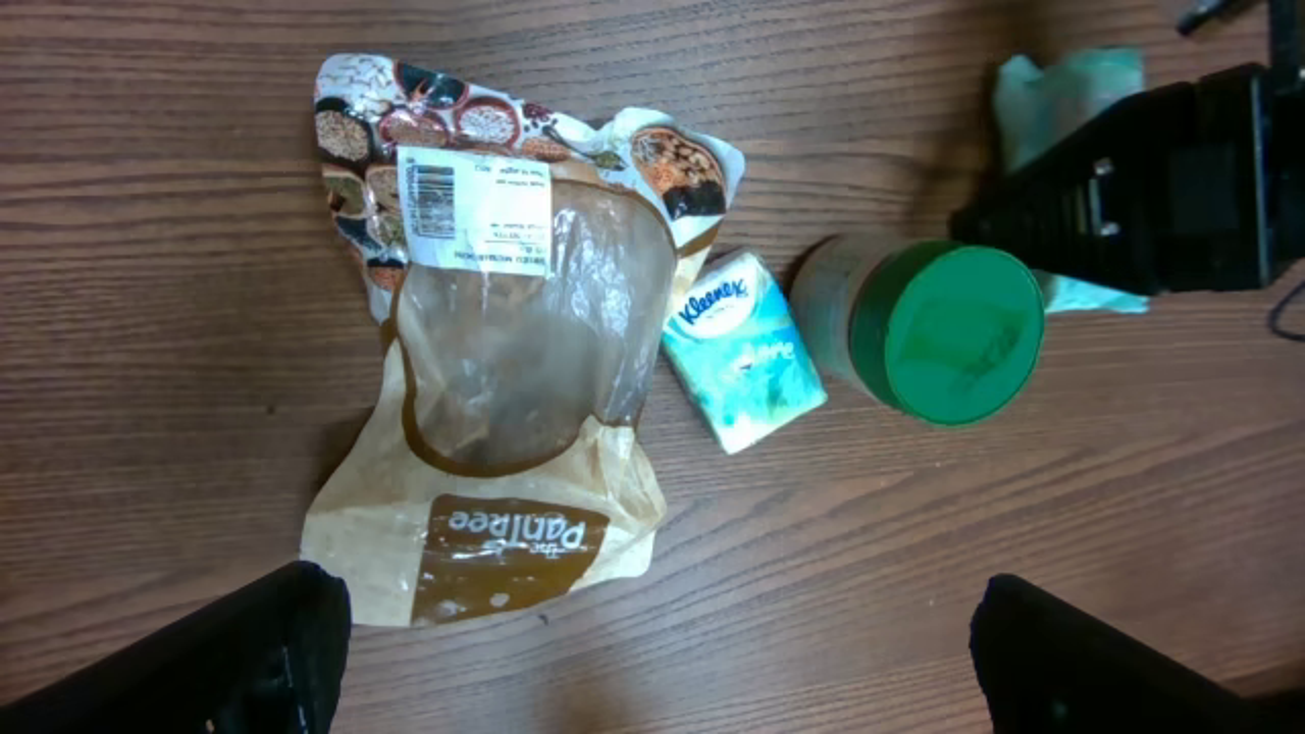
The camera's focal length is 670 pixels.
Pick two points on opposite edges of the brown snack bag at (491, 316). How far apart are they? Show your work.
Real span ≈ 20.6 cm
Edges: (430, 622), (534, 104)
Span in the image = sqrt((534 - 430)^2 + (622 - 104)^2) = 528 px
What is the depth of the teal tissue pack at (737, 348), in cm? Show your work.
Real span ≈ 7.3 cm
Edges: (701, 275), (776, 426)
Span in the image = sqrt((776 - 701)^2 + (426 - 275)^2) = 169 px
Distance = focal length * real span / span in the image = 670 * 7.3 / 169 = 28.9 cm
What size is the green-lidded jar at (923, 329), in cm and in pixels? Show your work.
Real span ≈ 9.5 cm
Edges: (794, 309), (1039, 347)
Span in the image = sqrt((1039 - 794)^2 + (347 - 309)^2) = 248 px
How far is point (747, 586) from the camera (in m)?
0.340
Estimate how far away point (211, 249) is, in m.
0.249
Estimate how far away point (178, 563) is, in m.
0.274
